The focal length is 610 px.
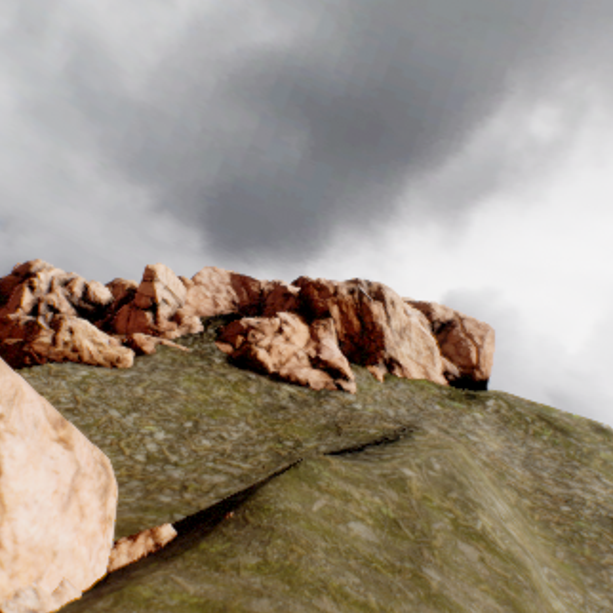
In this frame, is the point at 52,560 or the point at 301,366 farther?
the point at 301,366

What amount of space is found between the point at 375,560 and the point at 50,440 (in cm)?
1049

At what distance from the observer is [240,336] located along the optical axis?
6230cm

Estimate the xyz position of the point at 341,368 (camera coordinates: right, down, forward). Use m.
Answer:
(3.40, 6.20, 58.98)

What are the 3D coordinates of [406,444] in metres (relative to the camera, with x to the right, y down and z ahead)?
(6.00, 8.43, 36.50)

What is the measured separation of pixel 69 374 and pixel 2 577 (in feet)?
109

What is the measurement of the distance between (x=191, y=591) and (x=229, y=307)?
58320 mm

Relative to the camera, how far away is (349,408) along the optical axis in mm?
53032

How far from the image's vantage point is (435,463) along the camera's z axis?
96.7 feet

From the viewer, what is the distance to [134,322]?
64602 mm

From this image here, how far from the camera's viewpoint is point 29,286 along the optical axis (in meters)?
67.7

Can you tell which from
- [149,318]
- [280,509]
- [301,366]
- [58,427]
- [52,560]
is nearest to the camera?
[52,560]

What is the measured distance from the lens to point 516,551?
959 inches

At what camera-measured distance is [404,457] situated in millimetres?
29400

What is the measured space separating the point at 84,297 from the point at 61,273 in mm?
4696

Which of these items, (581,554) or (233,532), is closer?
(233,532)

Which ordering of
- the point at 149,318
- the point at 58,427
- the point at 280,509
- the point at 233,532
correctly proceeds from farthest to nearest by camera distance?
the point at 149,318
the point at 280,509
the point at 233,532
the point at 58,427

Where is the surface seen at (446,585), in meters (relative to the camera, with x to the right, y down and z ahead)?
(4.40, 8.85, 19.01)

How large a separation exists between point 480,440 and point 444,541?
30.5 meters

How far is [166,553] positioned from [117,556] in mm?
1736

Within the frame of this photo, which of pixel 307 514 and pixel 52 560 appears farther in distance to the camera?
pixel 307 514

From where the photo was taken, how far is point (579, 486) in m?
47.5

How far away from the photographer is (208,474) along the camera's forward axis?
1333 inches
